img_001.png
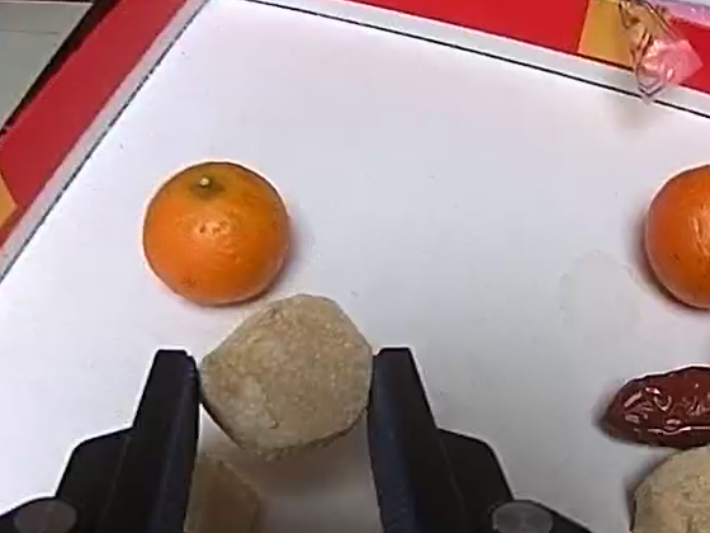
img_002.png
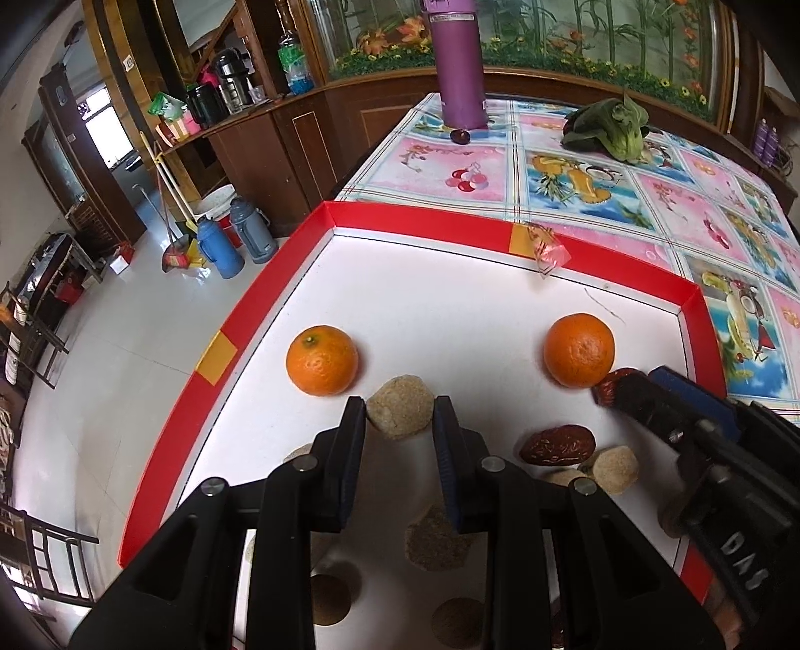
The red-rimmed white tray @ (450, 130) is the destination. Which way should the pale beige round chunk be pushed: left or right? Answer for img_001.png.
right

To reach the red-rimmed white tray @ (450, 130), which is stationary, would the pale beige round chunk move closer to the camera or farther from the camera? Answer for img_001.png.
farther

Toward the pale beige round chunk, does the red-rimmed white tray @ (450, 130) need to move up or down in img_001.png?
down

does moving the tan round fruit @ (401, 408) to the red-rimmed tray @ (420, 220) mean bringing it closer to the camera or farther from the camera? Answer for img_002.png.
farther

